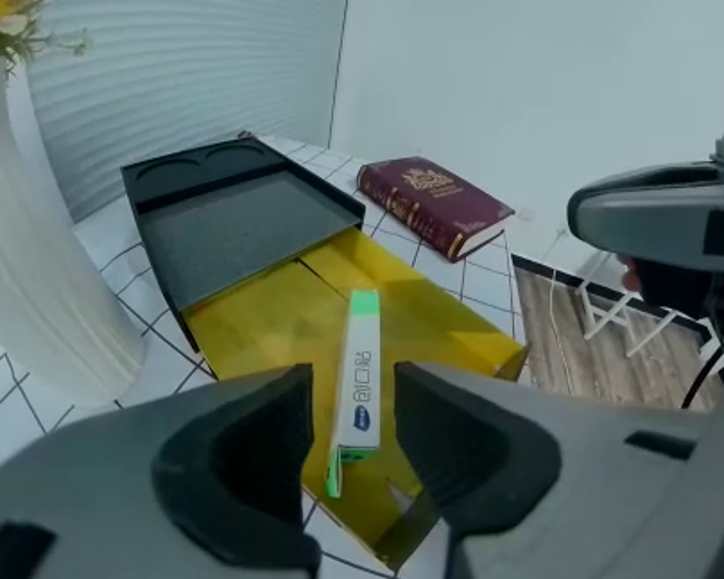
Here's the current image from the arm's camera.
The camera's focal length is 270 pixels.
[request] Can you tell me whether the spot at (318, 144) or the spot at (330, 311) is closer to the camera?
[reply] the spot at (330, 311)
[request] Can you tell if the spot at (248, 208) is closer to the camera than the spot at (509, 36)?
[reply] yes
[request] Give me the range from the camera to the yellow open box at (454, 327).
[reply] 26.4 centimetres
